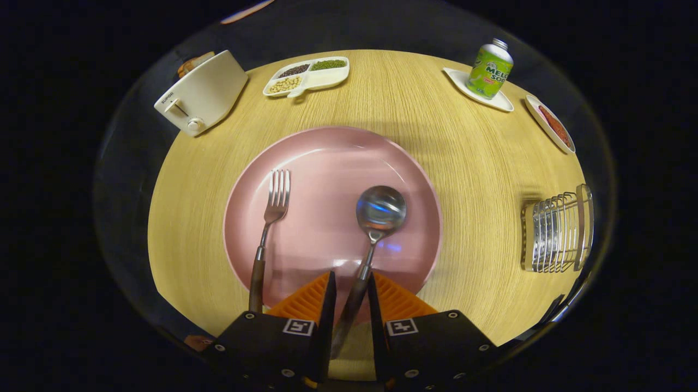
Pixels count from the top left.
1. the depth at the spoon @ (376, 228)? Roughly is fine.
15 cm
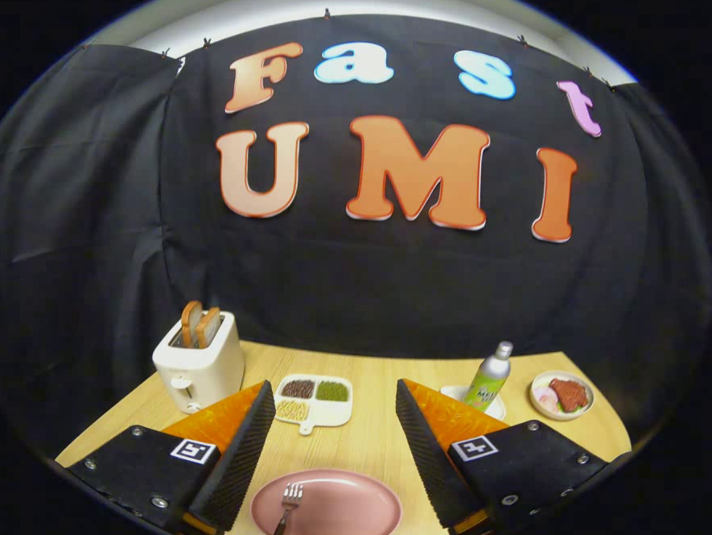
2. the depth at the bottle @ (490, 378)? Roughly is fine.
38 cm
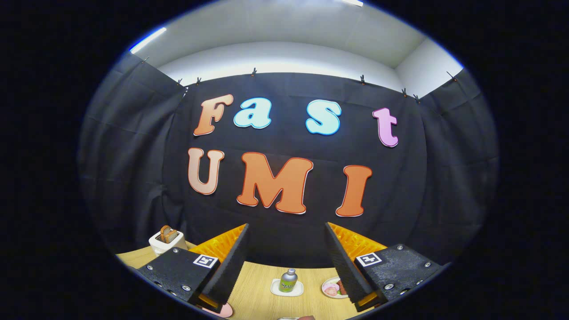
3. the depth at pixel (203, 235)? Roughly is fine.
75 cm
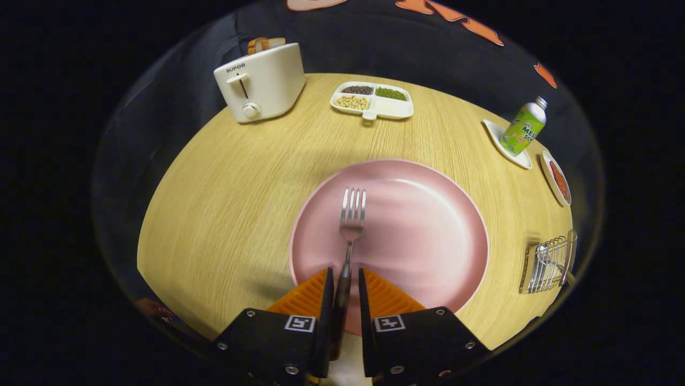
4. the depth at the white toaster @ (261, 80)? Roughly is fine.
19 cm
